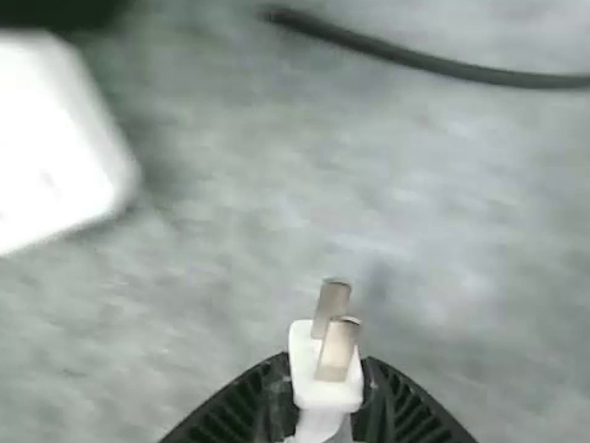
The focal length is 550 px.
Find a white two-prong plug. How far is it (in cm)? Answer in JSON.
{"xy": [326, 371], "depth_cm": 11.6}
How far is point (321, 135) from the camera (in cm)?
12.6
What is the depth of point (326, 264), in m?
0.14
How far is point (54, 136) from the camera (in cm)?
10.0
